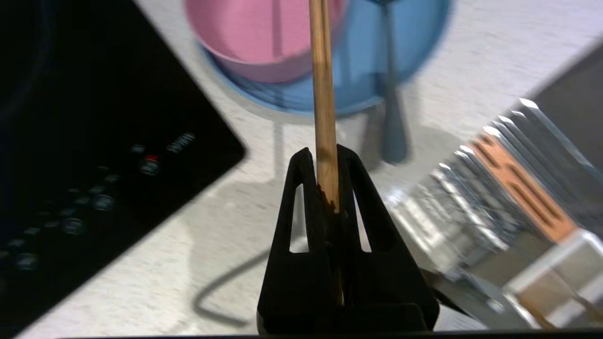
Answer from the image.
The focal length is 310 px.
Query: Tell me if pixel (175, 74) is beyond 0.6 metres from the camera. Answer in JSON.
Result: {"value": false}
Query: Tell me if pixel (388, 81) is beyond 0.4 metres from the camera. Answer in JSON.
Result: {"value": false}
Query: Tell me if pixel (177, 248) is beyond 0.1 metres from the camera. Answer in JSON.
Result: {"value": true}
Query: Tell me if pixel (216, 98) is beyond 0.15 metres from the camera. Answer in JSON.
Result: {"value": true}
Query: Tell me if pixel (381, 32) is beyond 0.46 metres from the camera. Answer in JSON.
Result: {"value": false}
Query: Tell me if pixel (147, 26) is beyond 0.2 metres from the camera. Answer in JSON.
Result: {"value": true}
